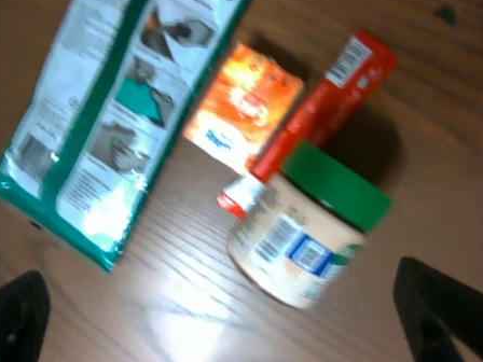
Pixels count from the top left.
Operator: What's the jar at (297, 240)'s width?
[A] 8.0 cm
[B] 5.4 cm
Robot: A
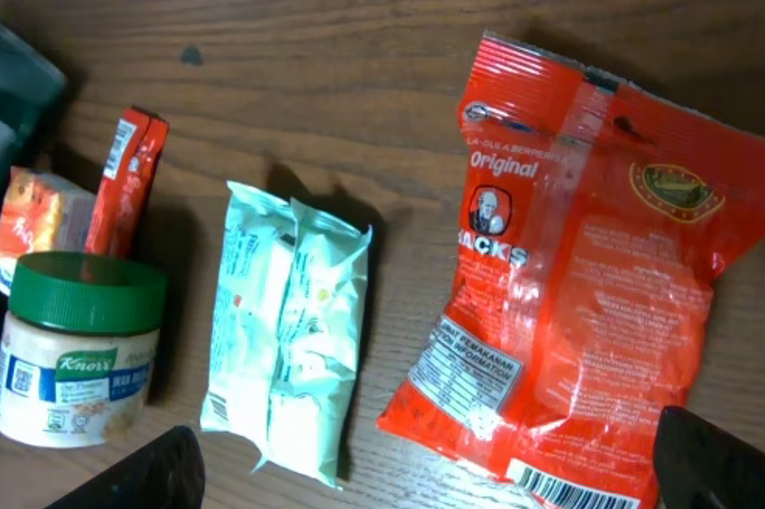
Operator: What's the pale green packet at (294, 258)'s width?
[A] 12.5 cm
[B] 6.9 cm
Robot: B
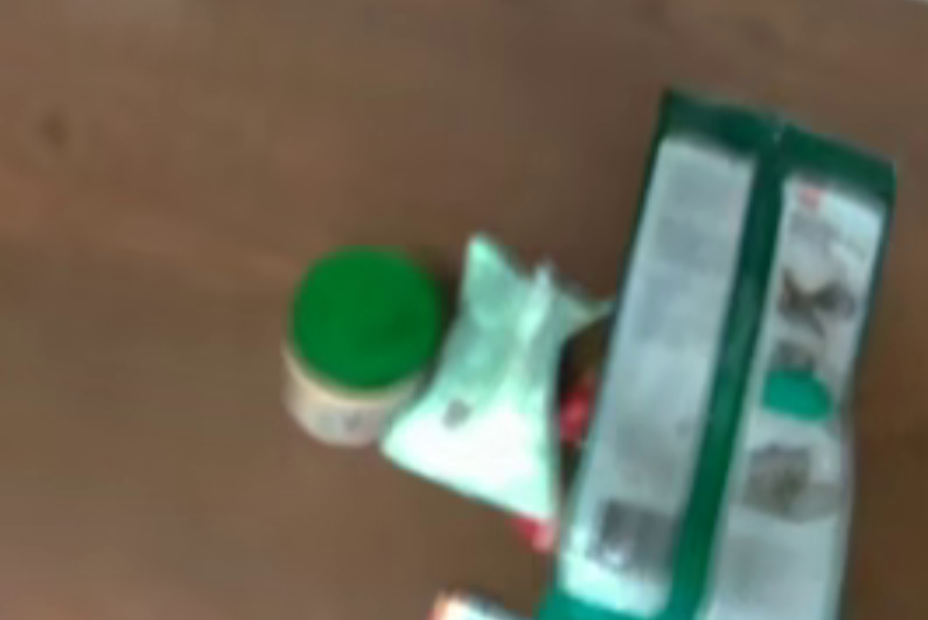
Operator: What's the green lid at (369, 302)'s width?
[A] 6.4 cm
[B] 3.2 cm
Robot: A
